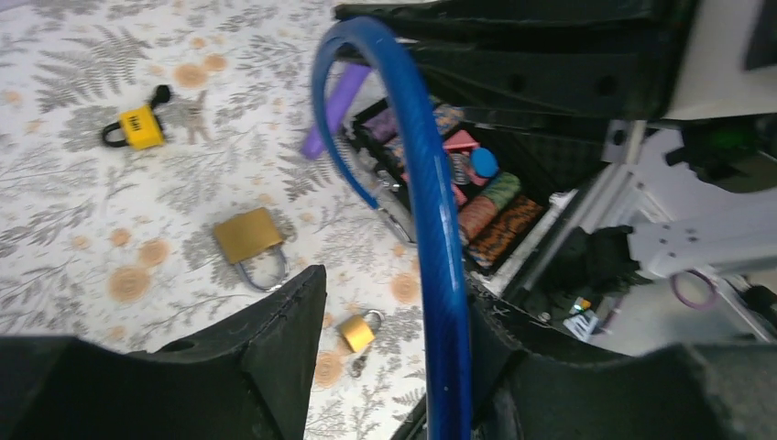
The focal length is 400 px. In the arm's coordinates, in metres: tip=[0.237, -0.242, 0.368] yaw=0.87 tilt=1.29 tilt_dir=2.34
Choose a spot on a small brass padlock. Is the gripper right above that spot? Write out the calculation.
Small brass padlock: pixel (246, 234)
Going straight down, the gripper lands at: (384, 273)
Error right in the image: about -0.062 m
Error up in the image: about 0.131 m
Image right, in the arm's axes = (cos(yaw), sin(yaw)) = (cos(0.87), sin(0.87)) = (0.645, 0.764)
Image up, in the arm's axes = (-sin(yaw), cos(yaw)) = (-0.764, 0.645)
Move = error right * image right + error up * image up = -0.062 * (0.645, 0.764) + 0.131 * (-0.764, 0.645) = (-0.140, 0.037) m
Goal = tip + move = (0.237, -0.242) + (-0.140, 0.037) = (0.097, -0.205) m
Distance to move = sqrt((-0.140)^2 + 0.037^2) = 0.145 m
Lined up (within 0.02 m)? 0.145 >= 0.02, so no
